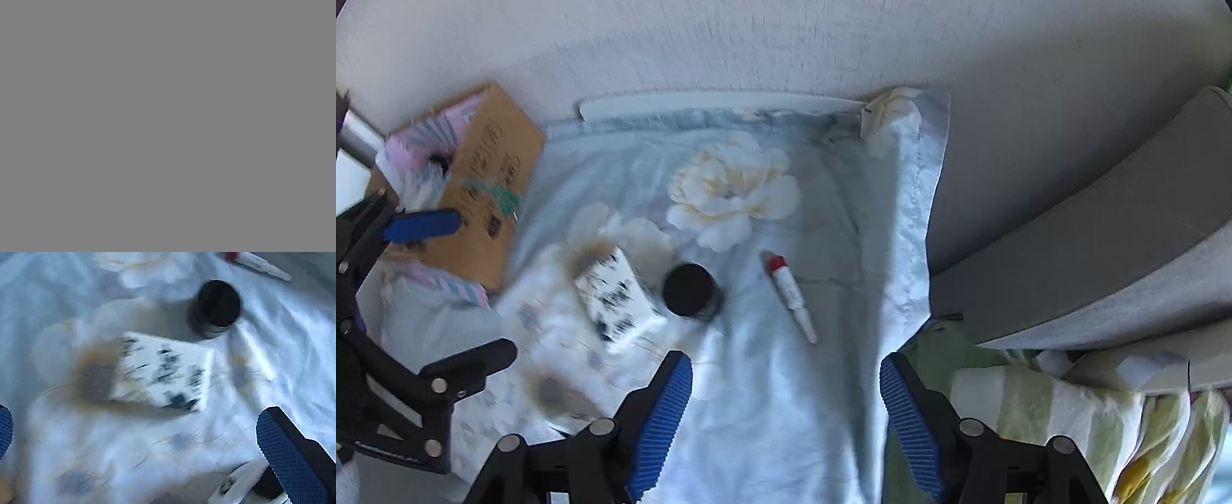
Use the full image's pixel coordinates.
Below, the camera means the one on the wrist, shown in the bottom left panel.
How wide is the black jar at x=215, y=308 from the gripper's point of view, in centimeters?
4.6 cm
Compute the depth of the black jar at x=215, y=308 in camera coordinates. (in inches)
Roughly 8.2 in from the viewpoint.
